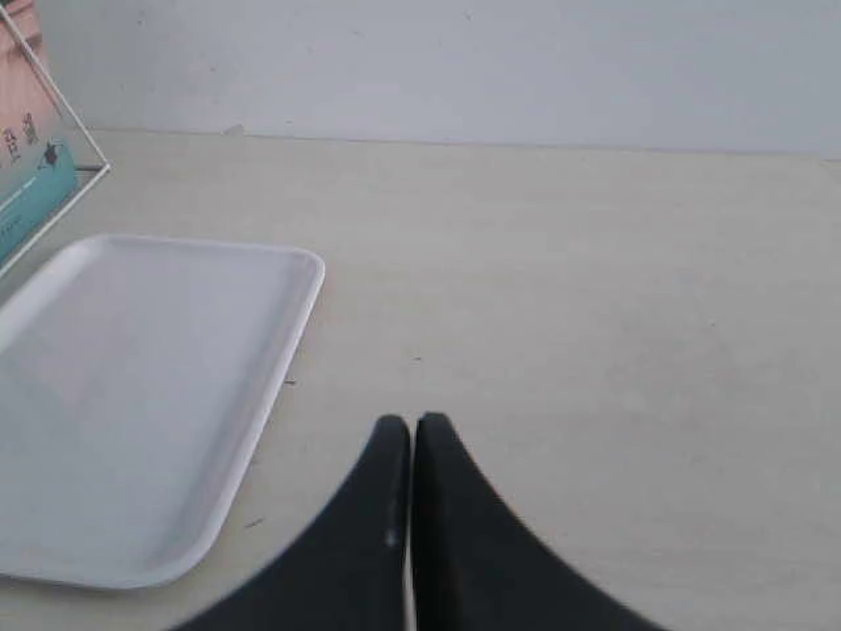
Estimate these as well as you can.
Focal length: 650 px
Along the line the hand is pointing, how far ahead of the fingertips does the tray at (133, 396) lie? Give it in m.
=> Close to 0.225 m.
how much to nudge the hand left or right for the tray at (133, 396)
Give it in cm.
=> That's 15.8 cm left.
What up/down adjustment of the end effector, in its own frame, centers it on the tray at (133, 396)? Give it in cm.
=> Go 11.4 cm down.
